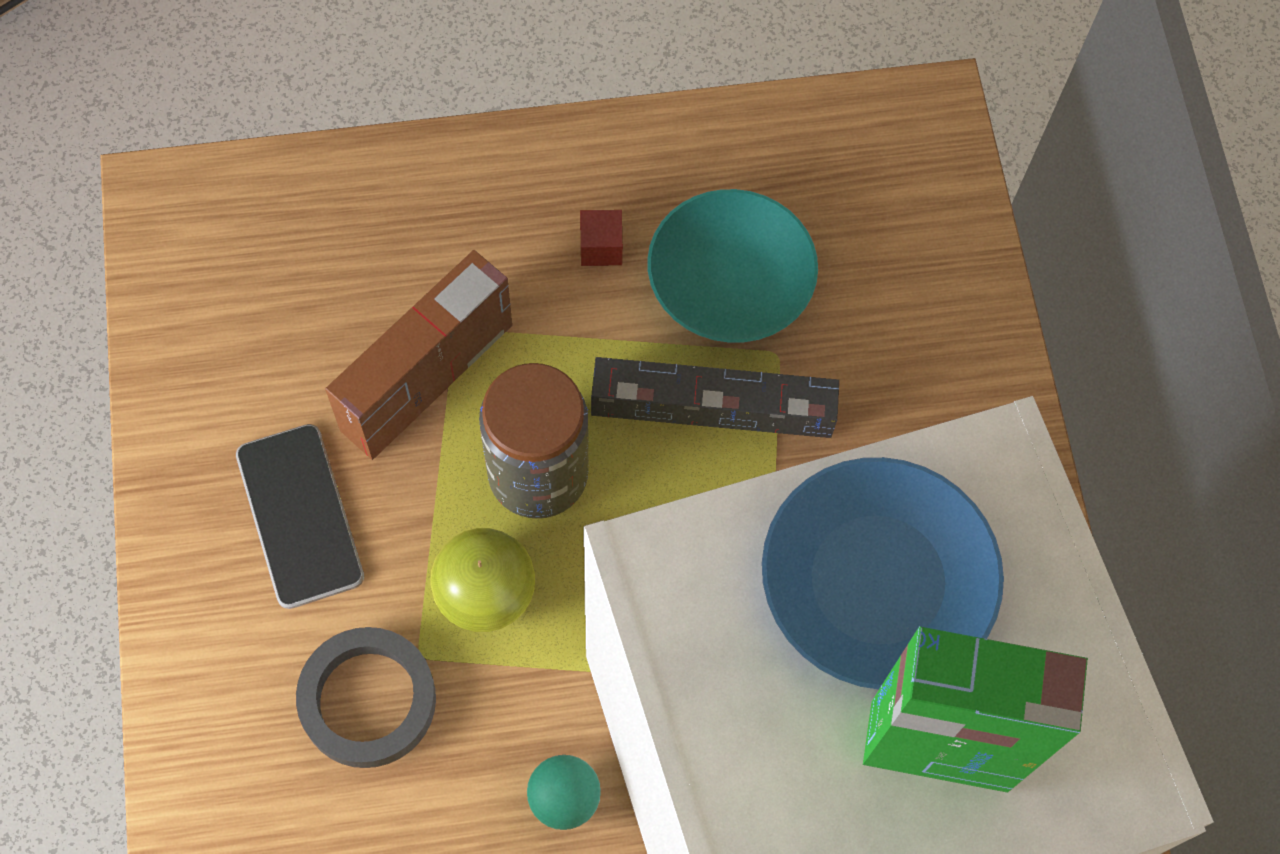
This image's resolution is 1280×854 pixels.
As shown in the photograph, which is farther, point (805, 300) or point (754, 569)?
point (805, 300)

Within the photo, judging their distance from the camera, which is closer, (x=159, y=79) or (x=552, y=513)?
(x=552, y=513)

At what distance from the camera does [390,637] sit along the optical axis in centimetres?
143.0

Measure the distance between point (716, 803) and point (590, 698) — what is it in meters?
0.37

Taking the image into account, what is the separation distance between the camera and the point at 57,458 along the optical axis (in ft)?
8.10

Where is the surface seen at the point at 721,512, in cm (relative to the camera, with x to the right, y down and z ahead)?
(5.2, 5.4, 114.8)

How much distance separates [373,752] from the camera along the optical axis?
1.40 metres

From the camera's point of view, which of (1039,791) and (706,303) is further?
(706,303)

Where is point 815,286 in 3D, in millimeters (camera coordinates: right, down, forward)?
(150, -120, 1540)

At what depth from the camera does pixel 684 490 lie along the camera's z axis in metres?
1.50

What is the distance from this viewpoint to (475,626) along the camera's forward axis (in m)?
1.41

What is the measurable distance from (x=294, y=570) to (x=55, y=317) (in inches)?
48.90

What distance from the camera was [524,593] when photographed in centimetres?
141.2

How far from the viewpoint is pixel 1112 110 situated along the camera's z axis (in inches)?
64.57

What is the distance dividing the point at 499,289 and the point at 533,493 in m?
0.17

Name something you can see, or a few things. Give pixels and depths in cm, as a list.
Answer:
- box (974,710): 92.6 cm
- plate (878,565): 113.3 cm

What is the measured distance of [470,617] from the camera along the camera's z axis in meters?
1.40

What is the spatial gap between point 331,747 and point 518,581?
19.3cm
